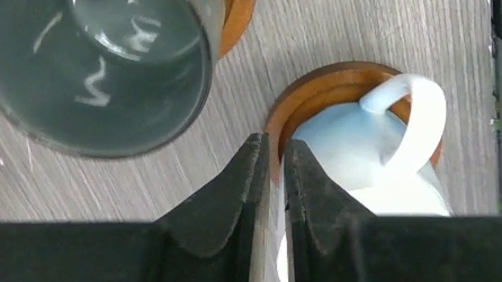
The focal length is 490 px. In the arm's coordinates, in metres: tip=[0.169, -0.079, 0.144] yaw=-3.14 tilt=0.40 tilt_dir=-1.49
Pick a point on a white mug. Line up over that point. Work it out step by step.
White mug: pixel (371, 151)
Where the gripper would land: (286, 9)
Offset right in the image ≈ 0.043 m
Offset up in the image ≈ -0.048 m
Image right, in the arm's axes = (cos(yaw), sin(yaw)) = (cos(-3.14), sin(-3.14)) = (-1.000, -0.002)
Image up, in the arm's axes = (-sin(yaw), cos(yaw)) = (0.002, -1.000)
Move = offset right * image right + offset up * image up = 0.043 * (-1.000, -0.002) + (-0.048) * (0.002, -1.000) = (-0.043, 0.048) m
Goal = tip + move = (0.169, -0.079) + (-0.043, 0.048) = (0.126, -0.031) m
Length of the move = sqrt((-0.043)^2 + 0.048^2) = 0.064 m
Lined up before moving (within 0.02 m)? 0.064 >= 0.02, so no
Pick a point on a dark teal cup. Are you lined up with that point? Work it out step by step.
Dark teal cup: pixel (96, 8)
Where the gripper would land: (286, 9)
Offset right in the image ≈ -0.103 m
Offset up in the image ≈ 0.002 m
Image right, in the arm's axes = (cos(yaw), sin(yaw)) = (cos(-3.14), sin(-3.14)) = (-1.000, -0.002)
Image up, in the arm's axes = (-sin(yaw), cos(yaw)) = (0.002, -1.000)
Move = offset right * image right + offset up * image up = -0.103 * (-1.000, -0.002) + 0.002 * (0.002, -1.000) = (0.103, -0.002) m
Goal = tip + move = (0.169, -0.079) + (0.103, -0.002) = (0.272, -0.081) m
Length of the move = sqrt(0.103^2 + (-0.002)^2) = 0.103 m
Lined up (within 0.02 m)? 0.103 >= 0.02, so no
